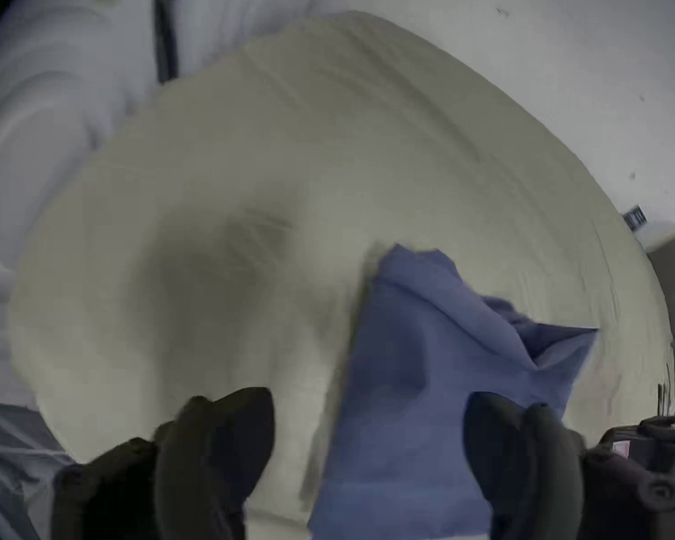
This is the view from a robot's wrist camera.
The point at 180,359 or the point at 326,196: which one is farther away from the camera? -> The point at 326,196 sits farther back.
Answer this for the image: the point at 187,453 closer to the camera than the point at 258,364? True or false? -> True
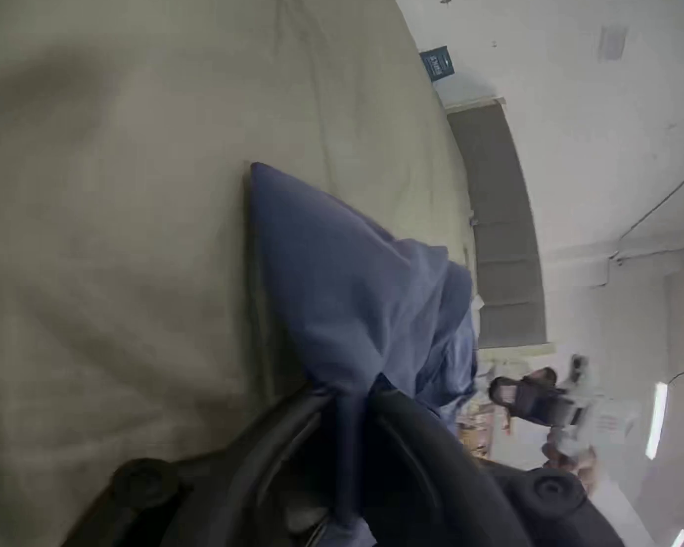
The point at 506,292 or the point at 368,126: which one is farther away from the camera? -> The point at 506,292 sits farther back.
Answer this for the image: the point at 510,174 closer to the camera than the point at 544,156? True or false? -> True
